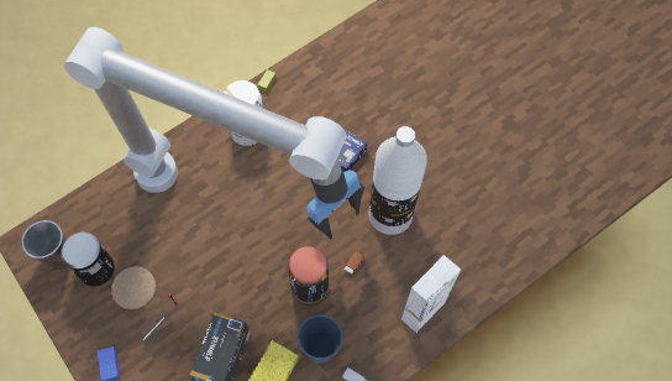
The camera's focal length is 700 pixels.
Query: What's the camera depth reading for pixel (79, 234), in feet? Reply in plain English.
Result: From the viewpoint of this photo, pixel (79, 234) is 4.3 feet away.
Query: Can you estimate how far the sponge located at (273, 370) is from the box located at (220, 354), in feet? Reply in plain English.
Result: The box located at (220, 354) and the sponge located at (273, 370) sit about 0.3 feet from each other.
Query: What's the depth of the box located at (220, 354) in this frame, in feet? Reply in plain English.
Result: In this image, the depth of the box located at (220, 354) is roughly 4.0 feet.
